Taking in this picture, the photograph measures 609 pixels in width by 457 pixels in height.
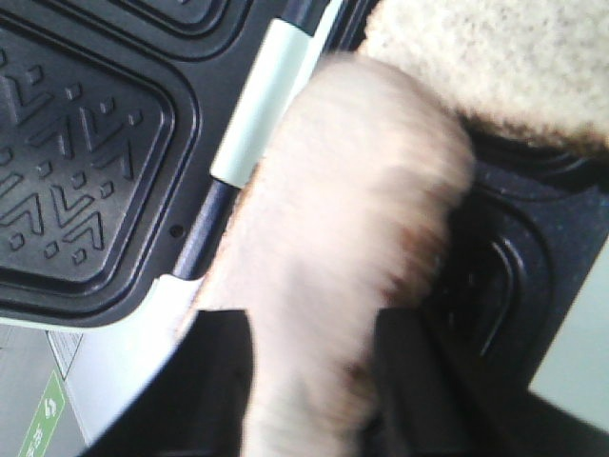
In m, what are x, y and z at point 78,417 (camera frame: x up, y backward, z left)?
(-0.175, -0.413, 0.195)

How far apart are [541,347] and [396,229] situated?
0.155 feet

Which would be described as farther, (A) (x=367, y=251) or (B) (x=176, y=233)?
(B) (x=176, y=233)

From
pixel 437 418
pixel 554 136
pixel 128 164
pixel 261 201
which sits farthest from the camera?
pixel 128 164

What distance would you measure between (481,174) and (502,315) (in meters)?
0.04

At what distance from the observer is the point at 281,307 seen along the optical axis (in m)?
0.15

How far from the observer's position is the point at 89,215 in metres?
0.21

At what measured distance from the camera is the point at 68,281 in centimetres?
21.7

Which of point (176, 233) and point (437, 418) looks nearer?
point (437, 418)

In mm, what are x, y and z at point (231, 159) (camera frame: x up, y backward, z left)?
(28, -223, 33)

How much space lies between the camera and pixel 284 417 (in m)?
0.14

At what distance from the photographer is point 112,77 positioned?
0.20 m

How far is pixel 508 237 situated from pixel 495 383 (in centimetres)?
6.0

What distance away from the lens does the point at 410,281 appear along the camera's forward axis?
0.13 metres

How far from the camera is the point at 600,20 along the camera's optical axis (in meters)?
0.12

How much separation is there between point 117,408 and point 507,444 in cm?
36.6

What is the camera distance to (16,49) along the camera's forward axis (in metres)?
0.18

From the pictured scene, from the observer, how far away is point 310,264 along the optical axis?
0.485 ft

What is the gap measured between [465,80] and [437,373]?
93 mm

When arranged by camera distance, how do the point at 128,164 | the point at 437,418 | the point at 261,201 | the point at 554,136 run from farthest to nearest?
the point at 128,164 → the point at 261,201 → the point at 554,136 → the point at 437,418

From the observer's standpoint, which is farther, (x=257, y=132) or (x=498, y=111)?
(x=257, y=132)

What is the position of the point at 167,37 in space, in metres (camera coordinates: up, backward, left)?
(0.075, -0.198, 0.056)

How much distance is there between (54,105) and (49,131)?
0.01 metres
